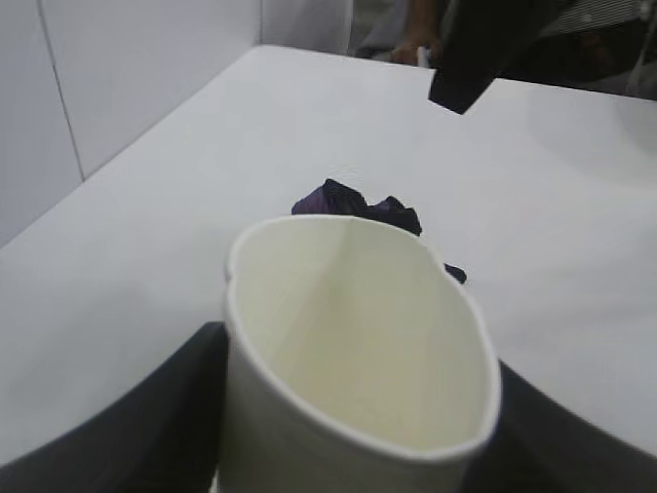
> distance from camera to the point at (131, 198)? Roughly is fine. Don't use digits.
Four hundred sixty-eight millimetres
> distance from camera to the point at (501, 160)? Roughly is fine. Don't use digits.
Five hundred thirty-two millimetres
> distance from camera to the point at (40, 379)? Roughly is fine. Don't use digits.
Three hundred nine millimetres
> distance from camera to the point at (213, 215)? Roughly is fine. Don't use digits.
Four hundred forty-eight millimetres
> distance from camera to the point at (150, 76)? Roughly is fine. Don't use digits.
Five hundred fifty-nine millimetres
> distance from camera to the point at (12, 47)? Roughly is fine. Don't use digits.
Three hundred eighty-five millimetres
